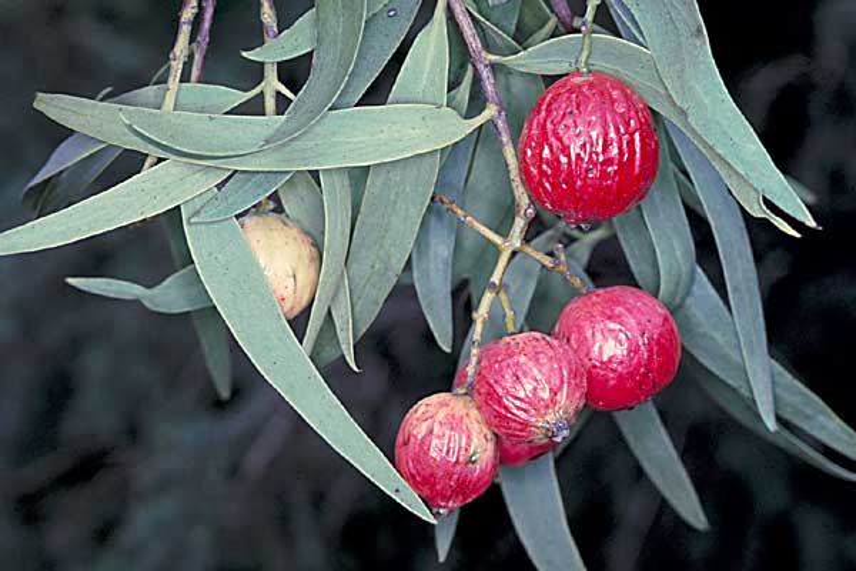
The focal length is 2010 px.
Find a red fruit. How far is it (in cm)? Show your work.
Location: (588, 149)
Endpoints: (579, 223), (598, 73)
Span in the image = √((598 - 579)² + (223 - 73)²) = 151 px
Real span ≈ 2.5 cm
Depth = focal length · real span / span in the image = 2010 · 2.5 / 151 = 33.3 cm
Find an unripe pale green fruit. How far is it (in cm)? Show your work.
Location: (284, 259)
Endpoints: (261, 214), (307, 306)
Span in the image = √((307 - 261)² + (306 - 214)²) = 103 px
Real span ≈ 1.8 cm
Depth = focal length · real span / span in the image = 2010 · 1.8 / 103 = 35.1 cm
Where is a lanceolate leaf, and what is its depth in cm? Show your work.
Location: (250, 130)
Endpoints: (36, 104), (477, 126)
Span in the image = √((477 - 36)² + (126 - 104)²) = 442 px
Real span ≈ 7.4 cm
Depth = focal length · real span / span in the image = 2010 · 7.4 / 442 = 33.7 cm
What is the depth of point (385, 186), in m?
0.352
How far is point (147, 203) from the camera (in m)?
0.339
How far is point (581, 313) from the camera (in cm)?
35.6
